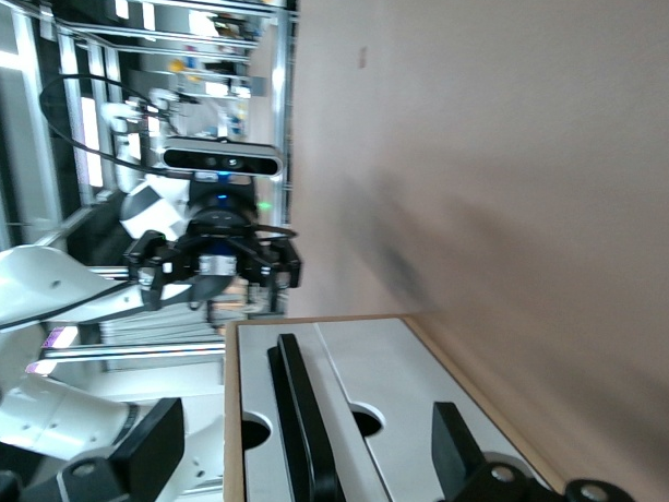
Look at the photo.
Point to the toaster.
I don't see the toaster anywhere in the frame.
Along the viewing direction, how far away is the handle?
25.9 centimeters from the camera.
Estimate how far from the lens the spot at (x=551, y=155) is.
Somewhere near 26.8 centimeters.
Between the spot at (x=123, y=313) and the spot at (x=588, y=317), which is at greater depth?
Farther: the spot at (x=123, y=313)
